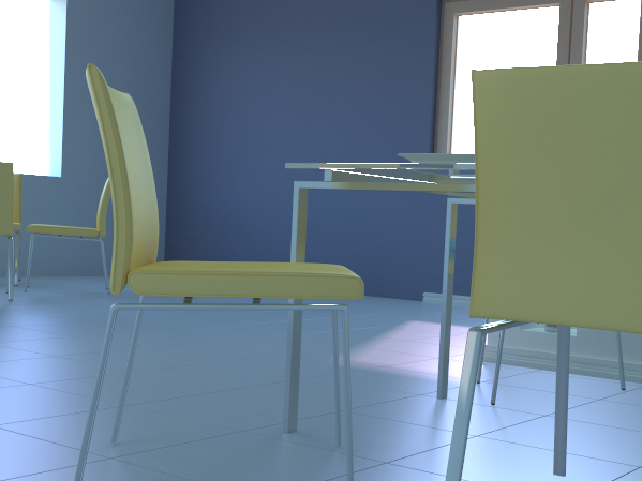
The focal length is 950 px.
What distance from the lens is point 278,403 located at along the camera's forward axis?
244 centimetres

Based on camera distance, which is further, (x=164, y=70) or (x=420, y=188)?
(x=164, y=70)

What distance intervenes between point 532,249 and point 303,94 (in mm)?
5618

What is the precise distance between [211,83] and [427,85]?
199cm

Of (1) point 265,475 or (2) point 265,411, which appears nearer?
(1) point 265,475

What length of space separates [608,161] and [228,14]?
20.9 feet

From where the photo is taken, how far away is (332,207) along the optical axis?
6679mm

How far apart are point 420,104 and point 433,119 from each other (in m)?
0.13

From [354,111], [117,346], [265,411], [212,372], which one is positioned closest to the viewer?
[265,411]

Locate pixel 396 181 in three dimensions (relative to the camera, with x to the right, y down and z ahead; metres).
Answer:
(0.17, -0.14, 2.21)

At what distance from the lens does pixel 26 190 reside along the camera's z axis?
6.80m

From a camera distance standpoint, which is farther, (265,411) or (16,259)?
(16,259)

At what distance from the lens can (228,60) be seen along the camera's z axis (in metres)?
7.35

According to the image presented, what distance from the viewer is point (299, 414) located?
7.58ft

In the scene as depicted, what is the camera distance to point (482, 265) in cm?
143

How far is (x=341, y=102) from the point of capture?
262 inches

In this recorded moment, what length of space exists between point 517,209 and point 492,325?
0.21m

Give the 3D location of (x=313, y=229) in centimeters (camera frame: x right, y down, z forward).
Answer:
(-5, -7, 679)

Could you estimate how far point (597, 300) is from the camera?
1297mm

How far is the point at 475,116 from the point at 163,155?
21.3 ft

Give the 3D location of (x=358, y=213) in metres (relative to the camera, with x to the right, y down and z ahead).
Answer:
(0.26, -0.18, 6.54)

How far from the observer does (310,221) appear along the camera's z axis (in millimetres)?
6807

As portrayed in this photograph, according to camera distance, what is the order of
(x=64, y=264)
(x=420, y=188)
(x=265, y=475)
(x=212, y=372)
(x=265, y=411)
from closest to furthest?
(x=265, y=475), (x=420, y=188), (x=265, y=411), (x=212, y=372), (x=64, y=264)
